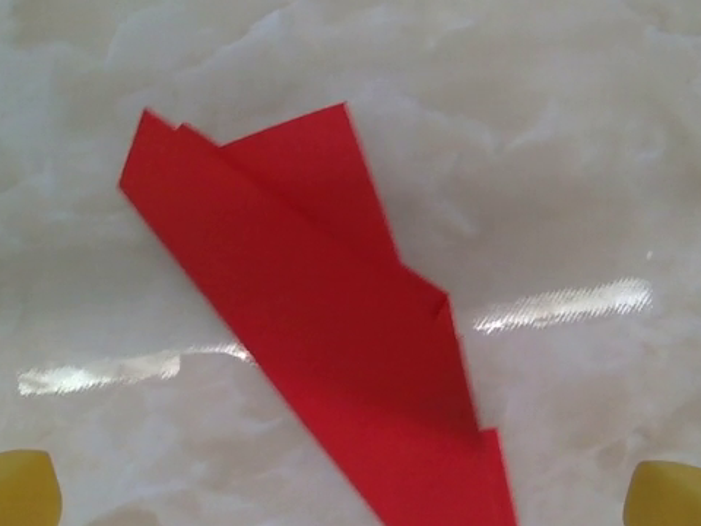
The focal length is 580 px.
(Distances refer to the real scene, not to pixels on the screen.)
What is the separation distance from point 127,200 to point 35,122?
0.122ft

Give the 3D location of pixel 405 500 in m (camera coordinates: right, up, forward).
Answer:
(0.016, -0.070, 0.168)

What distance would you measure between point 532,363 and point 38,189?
15.8 cm

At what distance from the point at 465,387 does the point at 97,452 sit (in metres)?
0.111

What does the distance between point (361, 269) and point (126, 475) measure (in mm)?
93

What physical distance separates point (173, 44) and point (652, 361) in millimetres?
174

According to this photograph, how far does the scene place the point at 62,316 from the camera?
169 mm

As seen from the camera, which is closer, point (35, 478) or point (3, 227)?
point (35, 478)

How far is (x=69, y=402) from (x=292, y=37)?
12.9 cm

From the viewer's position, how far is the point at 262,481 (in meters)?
0.168

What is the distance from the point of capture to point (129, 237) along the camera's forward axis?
17.1cm

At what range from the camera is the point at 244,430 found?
6.65 inches

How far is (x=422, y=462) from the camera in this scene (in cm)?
16.8

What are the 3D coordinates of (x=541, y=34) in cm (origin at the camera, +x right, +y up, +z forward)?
(5.9, 7.1, 17.9)

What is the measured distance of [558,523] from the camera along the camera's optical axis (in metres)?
0.170

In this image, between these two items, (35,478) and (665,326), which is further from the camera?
(665,326)

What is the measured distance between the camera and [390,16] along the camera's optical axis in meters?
0.177

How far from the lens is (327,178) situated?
17.4 cm

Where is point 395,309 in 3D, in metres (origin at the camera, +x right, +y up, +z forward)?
(0.013, -0.014, 0.170)

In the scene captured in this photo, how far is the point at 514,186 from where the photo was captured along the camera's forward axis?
17.6 cm

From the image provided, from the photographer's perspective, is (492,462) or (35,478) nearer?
(35,478)
